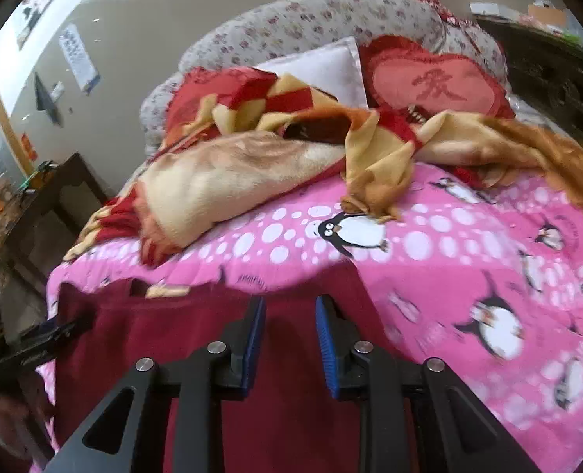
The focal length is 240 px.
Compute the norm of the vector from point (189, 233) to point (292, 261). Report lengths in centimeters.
Around 10.3 centimeters, point to point.
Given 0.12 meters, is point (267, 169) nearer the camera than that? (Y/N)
N
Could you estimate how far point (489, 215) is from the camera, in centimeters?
15.2 centimeters.
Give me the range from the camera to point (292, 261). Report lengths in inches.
Approximately 6.5 inches.
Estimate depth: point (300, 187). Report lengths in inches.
Its depth is about 8.7 inches.
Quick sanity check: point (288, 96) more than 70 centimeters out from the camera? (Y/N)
N
